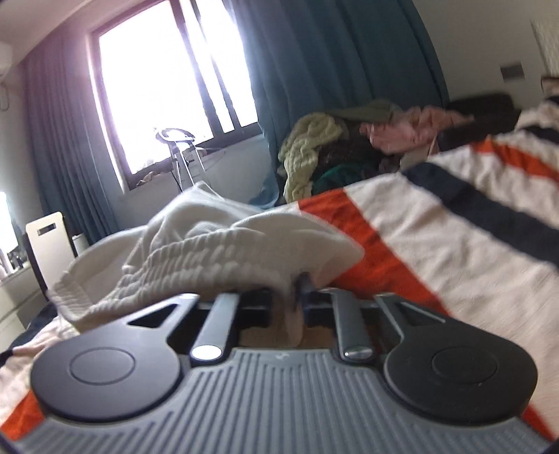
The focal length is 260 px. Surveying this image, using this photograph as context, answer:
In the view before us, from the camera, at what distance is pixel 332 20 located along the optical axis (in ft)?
4.598

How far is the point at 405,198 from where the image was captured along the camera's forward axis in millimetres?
406

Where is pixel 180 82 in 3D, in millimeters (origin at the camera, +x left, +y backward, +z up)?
(789, -1649, 1029)

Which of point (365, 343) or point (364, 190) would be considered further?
point (364, 190)

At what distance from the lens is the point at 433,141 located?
102.0cm

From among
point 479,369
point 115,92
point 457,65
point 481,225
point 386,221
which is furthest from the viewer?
point 115,92

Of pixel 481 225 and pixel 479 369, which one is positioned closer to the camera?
pixel 479 369

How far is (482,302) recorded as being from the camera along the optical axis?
160 millimetres

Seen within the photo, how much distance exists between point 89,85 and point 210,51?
3.465 ft

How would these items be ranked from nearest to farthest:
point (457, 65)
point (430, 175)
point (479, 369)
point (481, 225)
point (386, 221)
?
point (479, 369)
point (481, 225)
point (386, 221)
point (430, 175)
point (457, 65)

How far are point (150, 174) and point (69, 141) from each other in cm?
81.0

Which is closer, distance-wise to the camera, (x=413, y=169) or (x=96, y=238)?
(x=413, y=169)

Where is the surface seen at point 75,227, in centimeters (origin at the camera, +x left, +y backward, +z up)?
(167.7, -158.4, -6.7)

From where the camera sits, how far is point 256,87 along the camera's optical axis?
57.65 inches

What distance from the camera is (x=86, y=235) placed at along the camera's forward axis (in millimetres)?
1587

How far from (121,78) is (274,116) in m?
1.392

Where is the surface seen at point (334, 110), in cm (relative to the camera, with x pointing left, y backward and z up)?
(-29.4, -144.7, 65.7)

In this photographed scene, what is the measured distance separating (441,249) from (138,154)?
6.766 ft

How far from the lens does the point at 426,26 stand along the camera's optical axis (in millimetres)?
1370

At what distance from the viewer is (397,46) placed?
1.473 metres

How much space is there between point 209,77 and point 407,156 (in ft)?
4.794

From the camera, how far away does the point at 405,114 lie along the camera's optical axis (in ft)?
4.074

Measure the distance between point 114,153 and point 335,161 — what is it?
1663 millimetres
